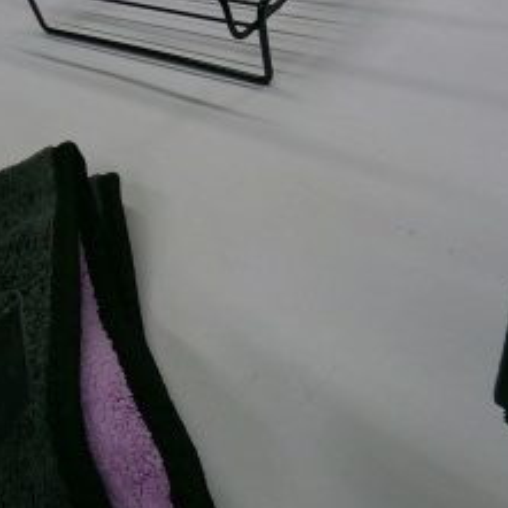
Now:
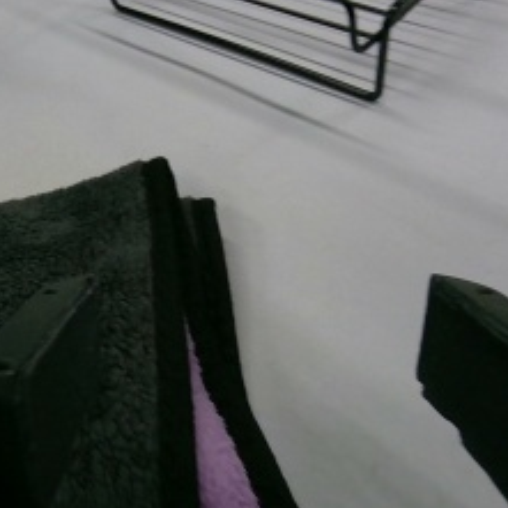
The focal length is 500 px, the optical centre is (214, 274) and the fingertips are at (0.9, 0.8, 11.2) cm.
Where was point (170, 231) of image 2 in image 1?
[73, 198]
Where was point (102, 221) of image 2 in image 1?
[17, 199]
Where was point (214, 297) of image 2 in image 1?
[116, 253]
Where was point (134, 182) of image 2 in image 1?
[44, 164]
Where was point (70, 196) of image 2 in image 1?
out of view
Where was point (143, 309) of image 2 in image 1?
[43, 258]
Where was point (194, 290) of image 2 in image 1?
[93, 245]
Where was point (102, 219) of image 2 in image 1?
[17, 198]
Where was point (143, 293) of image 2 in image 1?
[45, 246]
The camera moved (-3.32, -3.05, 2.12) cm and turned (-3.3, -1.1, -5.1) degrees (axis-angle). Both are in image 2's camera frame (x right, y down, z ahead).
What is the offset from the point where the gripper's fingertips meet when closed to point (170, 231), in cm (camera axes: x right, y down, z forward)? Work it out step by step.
Match in image 1: (73, 198)
Lens distortion: small
Without the rotation = (73, 198) rotated by (3.3, 1.1, 5.1) degrees = (90, 157)
Shift in x = 90 − 170 = -80 px
Pixels from centre = 90 − 214 = -124 px
Depth = (focal length × move right − pixels from centre × move ahead) / shift = (500 × (-3.32) − (-124) × 2.12) / (-80) = (-1660 − (-262.88)) / (-80) = -1397.12 / (-80) = 17.5 cm
Right of the camera = (x − centre x) × depth / focal length = (170 − 214) × 17.5 / 500 = -1.5 cm
Down from the camera = (y − centre y) × depth / focal length = (231 − 274) × 17.5 / 500 = -1.5 cm
Offset = (right, down, depth) − fingertips = (-1.5, -1.5, 17.5) − (0.9, 0.8, 11.2) = (-2.4, -2.3, 6.3) cm
Between the fingers? no
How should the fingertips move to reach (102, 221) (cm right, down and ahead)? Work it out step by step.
Match in image 1: (17, 199)
Lens distortion: small
Without the rotation = (17, 199) rotated by (3.3, 1.1, 5.1) degrees = (35, 153)
Shift in y = 153 − 221 = -68 px
Pixels from centre = 153 − 274 = -121 px
Depth = (focal length × move down − pixels from centre × move ahead) / shift = (500 × (-3.05) − (-121) × 2.12) / (-68) = (-1525 − (-256.52)) / (-68) = -1268.48 / (-68) = 18.7 cm
Right of the camera = (x − centre x) × depth / focal length = (102 − 214) × 18.7 / 500 = -4.2 cm
Down from the camera = (y − centre y) × depth / focal length = (221 − 274) × 18.7 / 500 = -2.0 cm
Offset = (right, down, depth) − fingertips = (-4.2, -2.0, 18.7) − (0.9, 0.8, 11.2) = (-5.1, -2.8, 7.5) cm
Between the fingers? no
